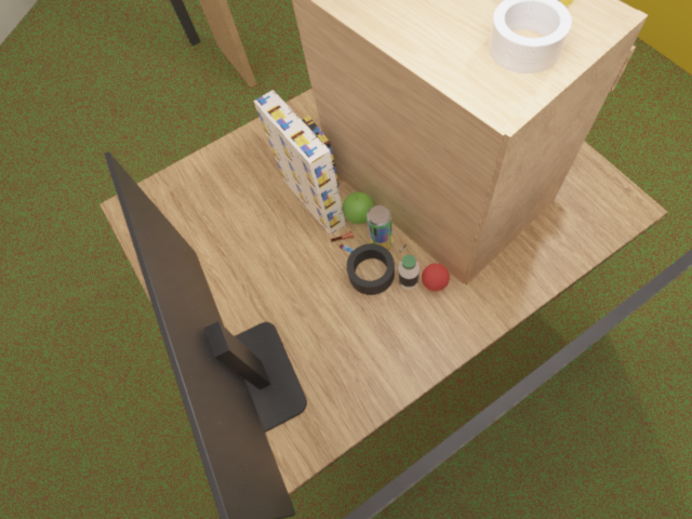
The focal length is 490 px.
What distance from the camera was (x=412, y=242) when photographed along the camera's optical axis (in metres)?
1.153

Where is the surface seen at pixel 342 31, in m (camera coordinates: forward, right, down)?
(0.782, -0.005, -0.363)

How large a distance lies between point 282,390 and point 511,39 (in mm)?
770

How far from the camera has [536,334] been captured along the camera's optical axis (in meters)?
1.678

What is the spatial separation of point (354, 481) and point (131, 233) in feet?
3.840

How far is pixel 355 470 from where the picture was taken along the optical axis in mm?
1558

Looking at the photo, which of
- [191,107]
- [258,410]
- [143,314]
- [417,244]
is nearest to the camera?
[258,410]

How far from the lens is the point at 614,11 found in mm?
716

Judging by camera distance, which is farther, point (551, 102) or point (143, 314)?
point (143, 314)

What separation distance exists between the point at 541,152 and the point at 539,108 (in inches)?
6.28

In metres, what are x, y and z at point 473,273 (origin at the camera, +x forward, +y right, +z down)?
(1.051, 0.278, 0.030)

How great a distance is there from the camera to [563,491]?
1462 mm

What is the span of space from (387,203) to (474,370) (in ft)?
2.653

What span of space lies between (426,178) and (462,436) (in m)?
0.447

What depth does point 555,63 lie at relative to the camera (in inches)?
26.82

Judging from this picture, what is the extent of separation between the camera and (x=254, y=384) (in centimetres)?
98.6

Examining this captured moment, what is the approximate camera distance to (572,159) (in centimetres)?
100.1

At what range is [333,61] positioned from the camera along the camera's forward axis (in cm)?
86.9

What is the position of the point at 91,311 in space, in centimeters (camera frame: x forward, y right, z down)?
(190.9, -95.8, 19.8)

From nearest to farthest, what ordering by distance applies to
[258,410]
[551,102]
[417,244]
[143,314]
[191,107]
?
[551,102] < [258,410] < [417,244] < [143,314] < [191,107]

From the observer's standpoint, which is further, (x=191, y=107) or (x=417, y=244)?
(x=191, y=107)

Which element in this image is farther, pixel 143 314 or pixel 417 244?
pixel 143 314

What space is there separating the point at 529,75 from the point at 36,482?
6.175 feet
